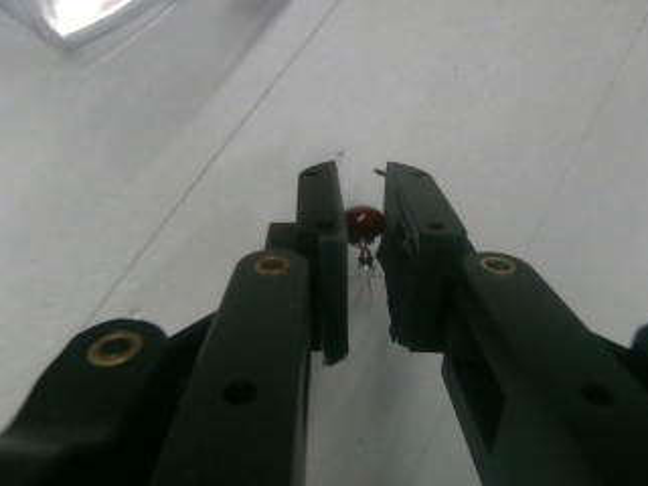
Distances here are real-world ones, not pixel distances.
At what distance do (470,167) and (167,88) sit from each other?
0.092m

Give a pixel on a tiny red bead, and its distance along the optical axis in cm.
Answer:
(365, 219), 10.6 cm

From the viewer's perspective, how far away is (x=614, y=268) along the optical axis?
12.6 cm

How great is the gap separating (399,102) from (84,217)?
0.095m

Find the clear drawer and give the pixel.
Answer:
[84,17]

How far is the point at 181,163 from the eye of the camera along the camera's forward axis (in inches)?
4.78

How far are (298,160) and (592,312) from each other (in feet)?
0.306

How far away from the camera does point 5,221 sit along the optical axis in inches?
4.50

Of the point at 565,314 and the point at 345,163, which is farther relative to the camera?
the point at 345,163

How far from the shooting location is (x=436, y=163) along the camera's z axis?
0.128 meters

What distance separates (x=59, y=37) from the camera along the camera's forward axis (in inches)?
4.99

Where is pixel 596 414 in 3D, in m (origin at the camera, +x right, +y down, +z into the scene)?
(0.032, 0.020, 0.050)

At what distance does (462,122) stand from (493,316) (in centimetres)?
8.3

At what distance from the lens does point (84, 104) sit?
0.124 m

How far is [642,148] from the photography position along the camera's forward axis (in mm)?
137

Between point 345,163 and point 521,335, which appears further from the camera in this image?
point 345,163

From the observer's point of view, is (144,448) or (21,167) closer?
(144,448)

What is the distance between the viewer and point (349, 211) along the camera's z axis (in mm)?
108

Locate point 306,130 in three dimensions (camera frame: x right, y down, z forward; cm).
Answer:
(-0.5, -3.2, 12.6)
